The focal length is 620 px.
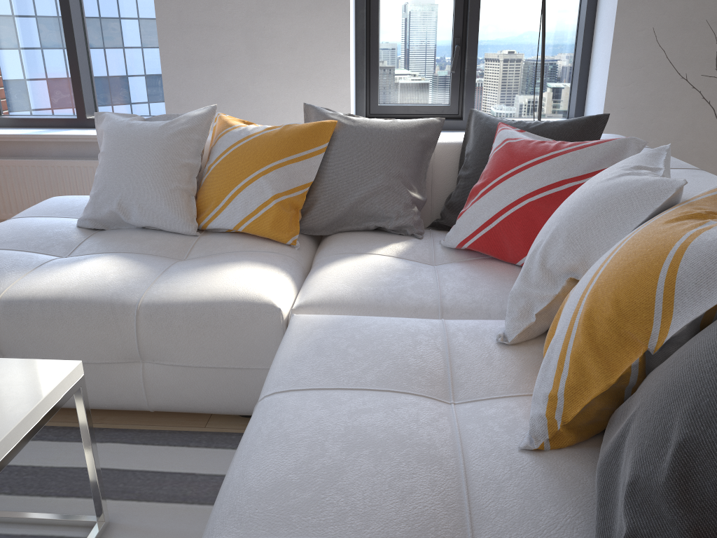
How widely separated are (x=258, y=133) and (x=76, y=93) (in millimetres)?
2017

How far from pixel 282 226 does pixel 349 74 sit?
1389 mm

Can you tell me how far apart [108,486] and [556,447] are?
1.15m

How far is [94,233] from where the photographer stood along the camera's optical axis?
2301 millimetres

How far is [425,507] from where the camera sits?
0.94 m

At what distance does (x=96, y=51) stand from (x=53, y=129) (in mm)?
536

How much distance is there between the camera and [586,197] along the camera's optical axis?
1.38 meters

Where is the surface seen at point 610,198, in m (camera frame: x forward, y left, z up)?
(1.30, -0.53, 0.15)

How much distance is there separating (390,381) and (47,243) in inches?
59.0

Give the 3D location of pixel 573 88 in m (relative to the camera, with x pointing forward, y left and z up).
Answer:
(3.55, -1.23, 1.03)

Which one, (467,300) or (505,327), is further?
(467,300)

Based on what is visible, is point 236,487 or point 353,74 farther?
point 353,74

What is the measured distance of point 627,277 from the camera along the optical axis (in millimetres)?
1012

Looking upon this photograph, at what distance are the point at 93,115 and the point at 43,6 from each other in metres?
0.66

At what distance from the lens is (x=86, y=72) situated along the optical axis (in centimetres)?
372

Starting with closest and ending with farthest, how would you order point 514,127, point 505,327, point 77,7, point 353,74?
point 505,327 < point 514,127 < point 353,74 < point 77,7

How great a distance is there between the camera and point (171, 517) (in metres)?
1.49

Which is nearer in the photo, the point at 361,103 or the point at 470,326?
the point at 470,326

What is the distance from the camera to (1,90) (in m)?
3.83

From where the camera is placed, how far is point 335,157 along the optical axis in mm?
2233

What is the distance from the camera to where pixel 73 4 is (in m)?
3.56

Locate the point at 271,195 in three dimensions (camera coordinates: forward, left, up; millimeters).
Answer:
(2144, 301, 253)

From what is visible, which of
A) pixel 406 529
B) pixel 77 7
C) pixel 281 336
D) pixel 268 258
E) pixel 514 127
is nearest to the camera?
pixel 406 529
